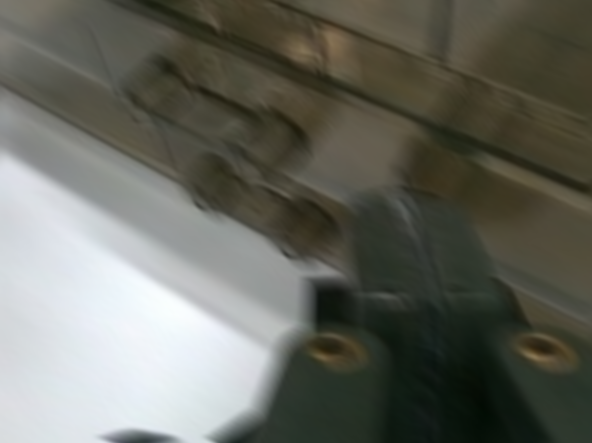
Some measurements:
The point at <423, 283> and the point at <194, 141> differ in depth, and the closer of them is the point at <423, 283>.
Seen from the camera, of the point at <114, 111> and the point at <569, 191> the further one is the point at <114, 111>.
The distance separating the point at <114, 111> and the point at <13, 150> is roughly 39 millimeters.
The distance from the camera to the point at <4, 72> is 194 millimeters.
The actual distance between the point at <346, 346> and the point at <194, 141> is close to 89 millimeters.
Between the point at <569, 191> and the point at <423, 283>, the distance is 20 millimeters.
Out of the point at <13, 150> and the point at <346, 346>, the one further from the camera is the point at <13, 150>.
